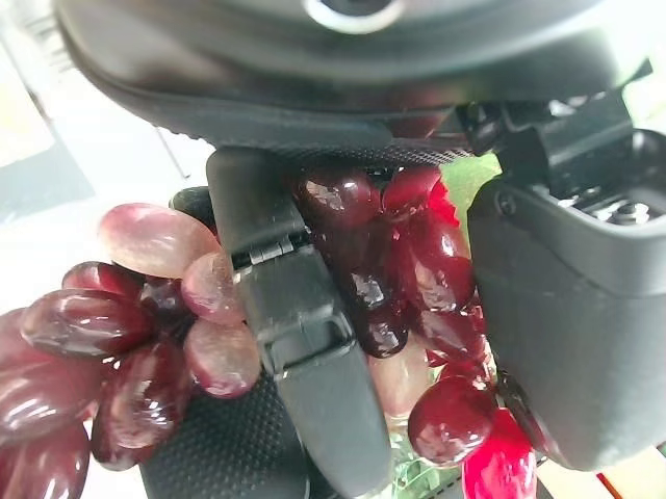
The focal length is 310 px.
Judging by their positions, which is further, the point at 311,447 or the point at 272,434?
the point at 272,434

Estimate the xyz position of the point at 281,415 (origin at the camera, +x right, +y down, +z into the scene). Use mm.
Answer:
(-27, 61, 123)

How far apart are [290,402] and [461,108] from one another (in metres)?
0.07

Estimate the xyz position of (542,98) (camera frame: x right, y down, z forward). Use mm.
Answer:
(29, -24, 47)

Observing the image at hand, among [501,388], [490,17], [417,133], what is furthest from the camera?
[501,388]

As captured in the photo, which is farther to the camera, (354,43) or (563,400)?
(563,400)

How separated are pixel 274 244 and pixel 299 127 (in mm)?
26

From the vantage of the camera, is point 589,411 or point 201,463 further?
point 201,463

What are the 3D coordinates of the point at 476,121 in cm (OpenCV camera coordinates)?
(2.2, -2.5, 5.6)

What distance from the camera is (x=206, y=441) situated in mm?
107

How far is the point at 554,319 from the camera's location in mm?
59

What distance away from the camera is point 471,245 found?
71mm

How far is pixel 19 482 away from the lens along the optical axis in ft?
0.26

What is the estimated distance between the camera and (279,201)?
0.07 m

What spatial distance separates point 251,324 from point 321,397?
23 millimetres

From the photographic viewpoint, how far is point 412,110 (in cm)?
5.3

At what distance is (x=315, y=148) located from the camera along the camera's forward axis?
0.224 ft

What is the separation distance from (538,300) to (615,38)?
0.04 meters

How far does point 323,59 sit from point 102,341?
3.42 inches

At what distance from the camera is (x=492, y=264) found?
0.07 meters

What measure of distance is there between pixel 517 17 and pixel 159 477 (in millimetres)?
145

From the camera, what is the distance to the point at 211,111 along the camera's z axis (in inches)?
2.11

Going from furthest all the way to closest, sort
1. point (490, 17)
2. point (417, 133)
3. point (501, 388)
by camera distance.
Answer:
point (501, 388) > point (417, 133) > point (490, 17)
